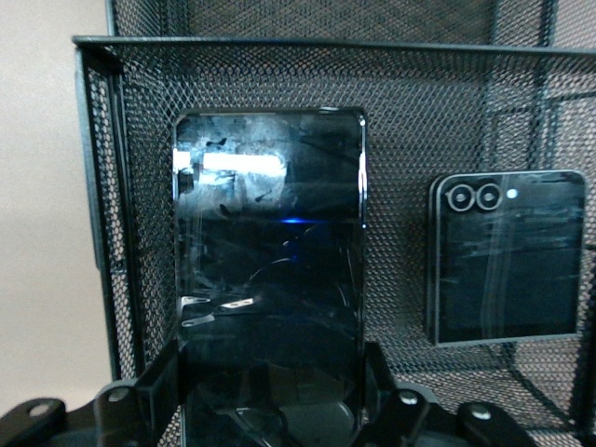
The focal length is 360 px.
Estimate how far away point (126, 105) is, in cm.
15.7
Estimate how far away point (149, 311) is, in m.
0.185
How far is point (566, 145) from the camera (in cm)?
21.1
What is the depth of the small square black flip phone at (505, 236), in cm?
17.1
